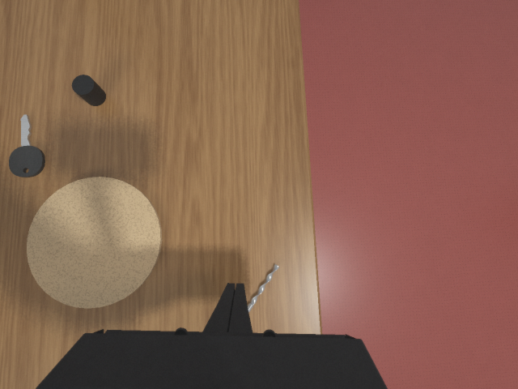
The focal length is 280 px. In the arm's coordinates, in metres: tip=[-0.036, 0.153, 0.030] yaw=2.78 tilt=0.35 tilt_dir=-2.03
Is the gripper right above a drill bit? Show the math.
Drill bit: pixel (262, 288)
Going straight down, the gripper lands at: (237, 276)
Gap right in the image ≈ 0.019 m
Gap up in the image ≈ -0.008 m
Image right, in the arm's axes = (cos(yaw), sin(yaw)) = (cos(2.78), sin(2.78)) = (-0.935, 0.354)
Image up, in the arm's axes = (-sin(yaw), cos(yaw)) = (-0.354, -0.935)
Move = gap right × image right + gap up × image up = 0.019 × (-0.935, 0.354) + (-0.008) × (-0.354, -0.935) = (-0.015, 0.014) m
Target = tip + move = (-0.036, 0.153) + (-0.015, 0.014) = (-0.051, 0.167) m
Length of the move = √((-0.015)² + 0.014²) = 0.021 m
Lined up (within 0.02 m)? 0.021 ≥ 0.02, so no
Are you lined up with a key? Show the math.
Key: pixel (26, 154)
Going straight down, the gripper lands at: (237, 276)
Gap right in the image ≈ -0.162 m
Gap up in the image ≈ 0.086 m
Image right, in the arm's axes = (cos(yaw), sin(yaw)) = (cos(2.78), sin(2.78)) = (-0.935, 0.354)
Image up, in the arm's axes = (-sin(yaw), cos(yaw)) = (-0.354, -0.935)
Move = gap right × image right + gap up × image up = -0.162 × (-0.935, 0.354) + 0.086 × (-0.354, -0.935) = (0.121, -0.138) m
Target = tip + move = (-0.036, 0.153) + (0.121, -0.138) = (0.085, 0.015) m
Length of the move = √(0.121² + (-0.138)²) = 0.184 m
Lined up (within 0.02 m)? 0.184 ≥ 0.02, so no
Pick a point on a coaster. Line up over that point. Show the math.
Coaster: pixel (94, 242)
Going straight down, the gripper lands at: (237, 276)
Gap right in the image ≈ -0.104 m
Gap up in the image ≈ 0.023 m
Image right, in the arm's axes = (cos(yaw), sin(yaw)) = (cos(2.78), sin(2.78)) = (-0.935, 0.354)
Image up, in the arm's axes = (-sin(yaw), cos(yaw)) = (-0.354, -0.935)
Move = gap right × image right + gap up × image up = -0.104 × (-0.935, 0.354) + 0.023 × (-0.354, -0.935) = (0.089, -0.058) m
Target = tip + move = (-0.036, 0.153) + (0.089, -0.058) = (0.053, 0.095) m
Length of the move = √(0.089² + (-0.058)²) = 0.106 m
Lined up before the move (within 0.02 m)? 0.106 ≥ 0.02, so no
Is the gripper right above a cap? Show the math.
Cap: pixel (88, 90)
Going straight down, the gripper lands at: (237, 276)
Gap right in the image ≈ -0.113 m
Gap up in the image ≈ 0.132 m
Image right, in the arm's axes = (cos(yaw), sin(yaw)) = (cos(2.78), sin(2.78)) = (-0.935, 0.354)
Image up, in the arm's axes = (-sin(yaw), cos(yaw)) = (-0.354, -0.935)
Move = gap right × image right + gap up × image up = -0.113 × (-0.935, 0.354) + 0.132 × (-0.354, -0.935) = (0.059, -0.163) m
Target = tip + move = (-0.036, 0.153) + (0.059, -0.163) = (0.023, -0.010) m
Length of the move = √(0.059² + (-0.163)²) = 0.173 m
Lined up (within 0.02 m)? 0.173 ≥ 0.02, so no
